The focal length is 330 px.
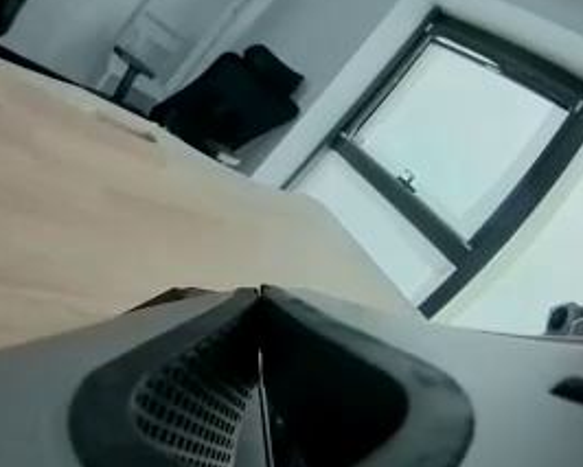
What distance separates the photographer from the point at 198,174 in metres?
0.497

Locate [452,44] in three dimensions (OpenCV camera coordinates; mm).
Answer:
(797, -833, 1341)

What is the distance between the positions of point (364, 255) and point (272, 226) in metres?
0.377

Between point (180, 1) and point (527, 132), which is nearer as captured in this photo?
point (527, 132)

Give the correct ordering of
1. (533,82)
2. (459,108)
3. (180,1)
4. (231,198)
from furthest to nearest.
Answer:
(180,1)
(459,108)
(533,82)
(231,198)

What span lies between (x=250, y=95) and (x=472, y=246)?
110.3 centimetres

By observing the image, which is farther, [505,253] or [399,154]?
[399,154]

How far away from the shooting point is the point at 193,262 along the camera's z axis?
0.339 metres

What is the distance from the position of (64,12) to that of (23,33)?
0.262m

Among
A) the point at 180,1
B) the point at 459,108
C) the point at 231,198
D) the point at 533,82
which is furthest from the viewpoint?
the point at 180,1

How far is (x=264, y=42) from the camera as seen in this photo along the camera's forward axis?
1615 millimetres

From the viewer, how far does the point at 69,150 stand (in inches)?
11.58

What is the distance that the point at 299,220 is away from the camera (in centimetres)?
70.5

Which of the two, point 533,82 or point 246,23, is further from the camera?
point 246,23

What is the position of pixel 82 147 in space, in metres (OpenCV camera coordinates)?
(-0.230, -0.083, 0.314)

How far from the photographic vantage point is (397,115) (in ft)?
4.973

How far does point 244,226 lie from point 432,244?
1079mm

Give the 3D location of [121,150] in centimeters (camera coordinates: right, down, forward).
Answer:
(-21.3, -9.6, 37.4)

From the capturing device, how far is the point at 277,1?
160.5 cm

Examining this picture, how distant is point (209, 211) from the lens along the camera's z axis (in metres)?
0.440

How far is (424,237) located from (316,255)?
0.910 metres

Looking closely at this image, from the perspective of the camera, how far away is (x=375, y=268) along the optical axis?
84.6 cm

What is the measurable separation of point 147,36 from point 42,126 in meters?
1.697
